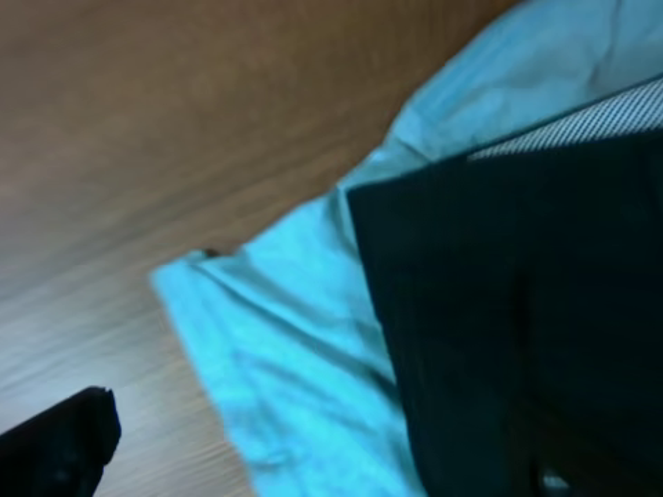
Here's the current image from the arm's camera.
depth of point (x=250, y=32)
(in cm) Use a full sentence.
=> The camera is separated from point (x=250, y=32) by 23 centimetres.
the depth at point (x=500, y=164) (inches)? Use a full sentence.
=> The estimated depth of point (x=500, y=164) from the camera is 7 inches.
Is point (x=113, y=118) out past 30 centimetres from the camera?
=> No.
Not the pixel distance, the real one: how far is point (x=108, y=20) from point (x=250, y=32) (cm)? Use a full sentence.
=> A string stretched from point (x=108, y=20) to point (x=250, y=32) would measure 8 centimetres.
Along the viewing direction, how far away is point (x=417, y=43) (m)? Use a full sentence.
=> The camera is separated from point (x=417, y=43) by 0.22 metres.
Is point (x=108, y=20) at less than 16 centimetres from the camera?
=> No.
